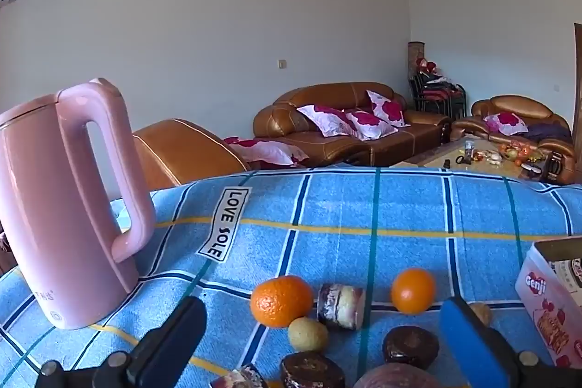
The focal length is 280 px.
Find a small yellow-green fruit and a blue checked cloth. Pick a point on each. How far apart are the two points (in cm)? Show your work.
Small yellow-green fruit: pixel (306, 334), depth ≈ 17.6 cm
Blue checked cloth: pixel (344, 226), depth ≈ 28.2 cm
Difference in the image plane ≈ 7.6 cm
Depth difference = 28.2 − 17.6 = 10.6 cm
Straight-line distance = √(difference in the image plane² + depth difference²) = √(7.6² + 10.6²) = 13.0 cm
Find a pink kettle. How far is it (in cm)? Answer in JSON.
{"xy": [100, 265], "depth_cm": 20.9}
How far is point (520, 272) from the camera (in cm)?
22.9
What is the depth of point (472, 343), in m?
0.073
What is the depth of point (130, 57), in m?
1.449
